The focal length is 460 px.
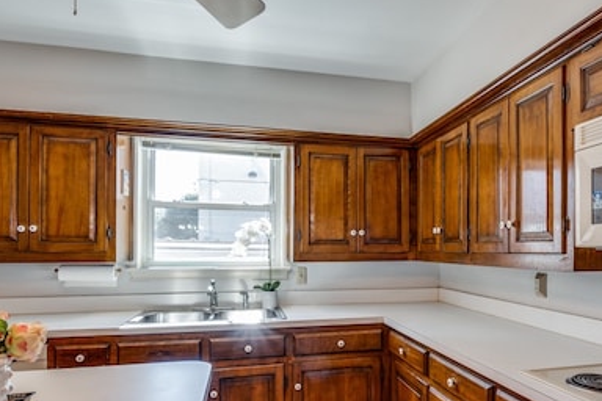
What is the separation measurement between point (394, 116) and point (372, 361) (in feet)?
6.05

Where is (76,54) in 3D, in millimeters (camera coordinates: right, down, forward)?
(-1372, -896, 3263)

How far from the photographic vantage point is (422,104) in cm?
334

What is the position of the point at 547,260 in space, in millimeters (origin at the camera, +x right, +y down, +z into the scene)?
(942, 227, 1624)

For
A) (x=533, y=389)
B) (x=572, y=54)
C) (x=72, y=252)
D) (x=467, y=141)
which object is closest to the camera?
(x=533, y=389)

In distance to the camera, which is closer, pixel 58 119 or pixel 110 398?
pixel 110 398

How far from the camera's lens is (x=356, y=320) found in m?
2.64

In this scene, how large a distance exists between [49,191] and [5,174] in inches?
8.8

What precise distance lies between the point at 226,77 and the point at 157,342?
5.97ft

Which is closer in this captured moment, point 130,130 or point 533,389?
point 533,389

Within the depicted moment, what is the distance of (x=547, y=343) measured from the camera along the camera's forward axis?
175 centimetres

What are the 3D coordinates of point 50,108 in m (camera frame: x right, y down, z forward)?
(-1.51, -0.54, 3.20)

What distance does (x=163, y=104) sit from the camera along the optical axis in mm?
3293

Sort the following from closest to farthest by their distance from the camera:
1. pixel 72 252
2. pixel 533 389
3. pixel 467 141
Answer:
pixel 533 389 → pixel 467 141 → pixel 72 252

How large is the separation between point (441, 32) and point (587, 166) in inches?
64.3

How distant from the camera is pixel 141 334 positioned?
2522 mm

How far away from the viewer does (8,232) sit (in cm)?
284

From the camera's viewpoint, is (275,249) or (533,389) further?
(275,249)

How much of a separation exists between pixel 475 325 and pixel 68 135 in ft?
8.30

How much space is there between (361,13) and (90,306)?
2.40 m

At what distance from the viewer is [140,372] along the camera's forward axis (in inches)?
63.8

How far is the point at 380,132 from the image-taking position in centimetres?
347

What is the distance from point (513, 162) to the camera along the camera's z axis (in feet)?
6.16
